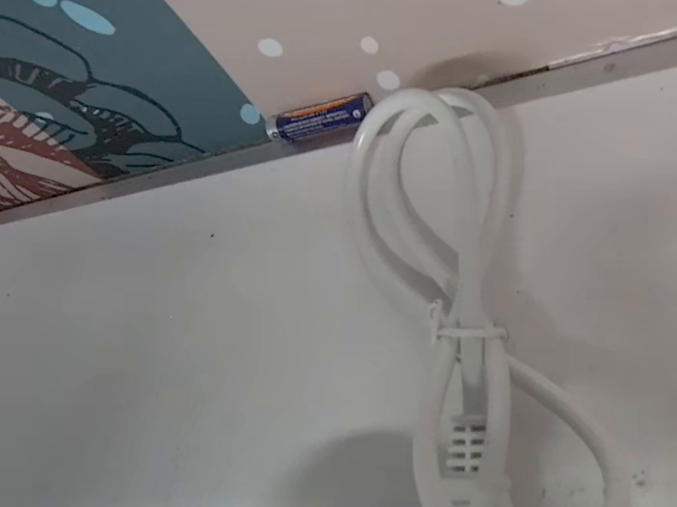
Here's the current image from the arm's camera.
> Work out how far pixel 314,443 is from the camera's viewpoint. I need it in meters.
0.203 meters
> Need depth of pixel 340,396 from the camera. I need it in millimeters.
204 millimeters
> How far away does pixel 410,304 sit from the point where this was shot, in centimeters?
20.3 centimeters
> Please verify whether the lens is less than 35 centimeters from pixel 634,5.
Yes
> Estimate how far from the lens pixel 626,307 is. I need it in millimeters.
167 millimeters
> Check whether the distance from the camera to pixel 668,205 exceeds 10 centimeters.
Yes
